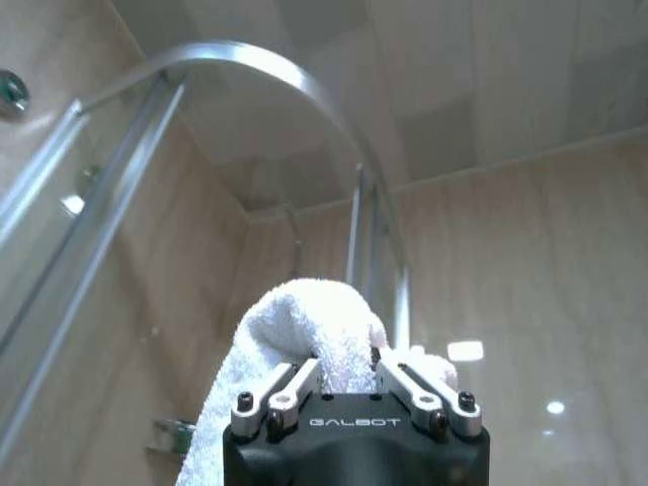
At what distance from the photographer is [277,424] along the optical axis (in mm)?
124

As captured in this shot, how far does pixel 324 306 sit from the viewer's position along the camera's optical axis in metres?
0.21

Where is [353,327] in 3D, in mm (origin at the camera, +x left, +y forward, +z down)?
(-17, 208, 38)

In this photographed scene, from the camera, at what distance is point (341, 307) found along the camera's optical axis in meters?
0.22

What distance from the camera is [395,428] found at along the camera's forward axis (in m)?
0.13

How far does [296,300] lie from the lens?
8.65 inches

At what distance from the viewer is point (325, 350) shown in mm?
199

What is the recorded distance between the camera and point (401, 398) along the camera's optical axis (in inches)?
5.79

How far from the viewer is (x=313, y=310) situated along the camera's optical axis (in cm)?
21.3

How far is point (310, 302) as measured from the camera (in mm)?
217
